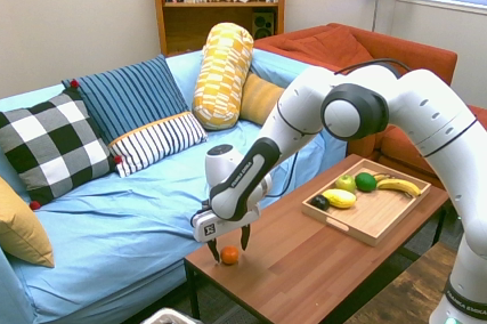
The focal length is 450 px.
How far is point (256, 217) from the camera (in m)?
1.29
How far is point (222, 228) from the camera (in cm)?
124.4
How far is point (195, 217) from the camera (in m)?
1.19
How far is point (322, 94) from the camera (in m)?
0.88
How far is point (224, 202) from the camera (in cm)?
104.3
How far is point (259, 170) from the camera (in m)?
0.98
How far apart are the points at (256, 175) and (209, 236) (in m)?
0.32
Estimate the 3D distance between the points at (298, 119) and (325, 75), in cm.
10.0
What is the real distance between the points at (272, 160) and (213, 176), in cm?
23.3
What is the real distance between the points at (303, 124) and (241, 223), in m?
0.44
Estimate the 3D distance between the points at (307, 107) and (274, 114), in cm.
8.7
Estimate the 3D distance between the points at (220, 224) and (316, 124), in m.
0.44
